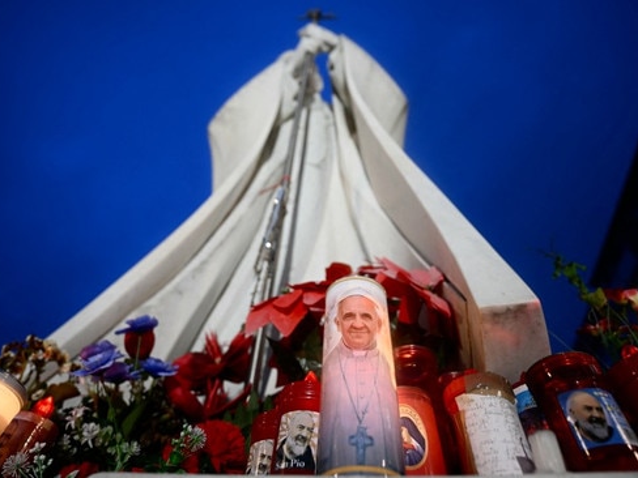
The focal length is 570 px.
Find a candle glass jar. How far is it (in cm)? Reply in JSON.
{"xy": [585, 414], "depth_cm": 48.9}
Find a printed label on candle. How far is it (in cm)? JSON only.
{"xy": [596, 418], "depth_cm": 48.4}
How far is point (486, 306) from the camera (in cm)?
62.3
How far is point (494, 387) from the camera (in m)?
0.529
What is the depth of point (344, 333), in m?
0.539
